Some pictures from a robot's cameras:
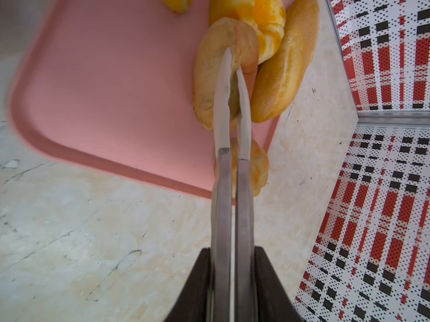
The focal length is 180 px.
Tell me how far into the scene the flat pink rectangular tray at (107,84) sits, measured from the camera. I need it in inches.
Approximately 6.4 inches

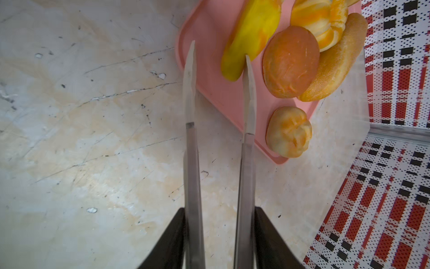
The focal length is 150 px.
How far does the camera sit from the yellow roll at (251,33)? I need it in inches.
Approximately 6.4 inches

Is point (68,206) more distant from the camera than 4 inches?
Yes

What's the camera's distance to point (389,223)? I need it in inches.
Approximately 17.5 inches

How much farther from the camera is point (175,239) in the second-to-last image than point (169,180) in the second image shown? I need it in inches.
1.8 inches

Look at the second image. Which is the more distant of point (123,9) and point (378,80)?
Point (378,80)

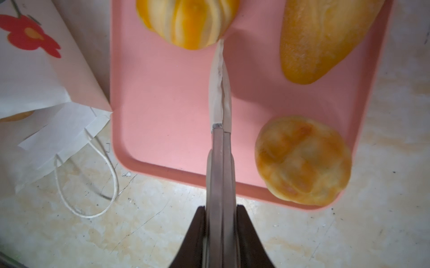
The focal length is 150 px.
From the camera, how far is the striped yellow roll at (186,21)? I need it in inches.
Approximately 4.9 inches

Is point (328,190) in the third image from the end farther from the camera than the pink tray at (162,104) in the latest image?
Yes

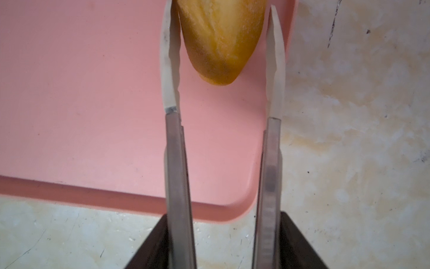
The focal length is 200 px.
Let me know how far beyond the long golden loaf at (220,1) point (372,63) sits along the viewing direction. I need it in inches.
Approximately 3.3 inches

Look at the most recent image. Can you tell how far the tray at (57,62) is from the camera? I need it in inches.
Approximately 6.4 inches

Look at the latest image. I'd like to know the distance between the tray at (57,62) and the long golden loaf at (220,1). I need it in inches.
Approximately 5.8 inches

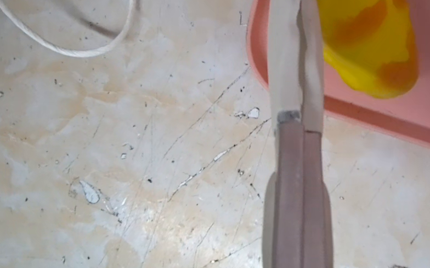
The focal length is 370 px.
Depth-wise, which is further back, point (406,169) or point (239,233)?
Point (239,233)

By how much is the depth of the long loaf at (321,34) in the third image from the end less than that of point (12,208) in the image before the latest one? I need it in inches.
3.2 inches

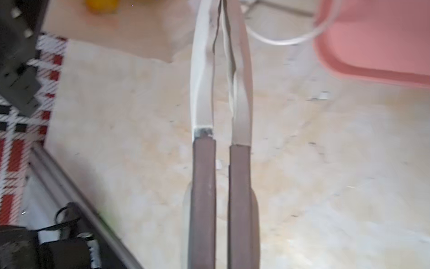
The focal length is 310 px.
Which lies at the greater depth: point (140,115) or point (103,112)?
Point (103,112)

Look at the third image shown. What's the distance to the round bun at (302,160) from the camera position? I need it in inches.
Approximately 4.7 inches

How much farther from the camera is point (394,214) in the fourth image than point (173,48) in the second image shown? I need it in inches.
2.1 inches

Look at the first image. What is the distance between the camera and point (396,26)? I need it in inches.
Approximately 14.2 inches

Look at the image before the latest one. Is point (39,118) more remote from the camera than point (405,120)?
Yes

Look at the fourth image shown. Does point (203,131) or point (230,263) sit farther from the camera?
Point (230,263)

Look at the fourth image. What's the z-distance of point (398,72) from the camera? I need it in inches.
Approximately 7.1 inches

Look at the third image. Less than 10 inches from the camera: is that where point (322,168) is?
Yes

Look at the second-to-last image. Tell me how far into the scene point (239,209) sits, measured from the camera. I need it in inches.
Approximately 9.2 inches

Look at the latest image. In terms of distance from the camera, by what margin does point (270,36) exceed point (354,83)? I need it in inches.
Approximately 2.0 inches

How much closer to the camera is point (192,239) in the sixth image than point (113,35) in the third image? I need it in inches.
3.9 inches

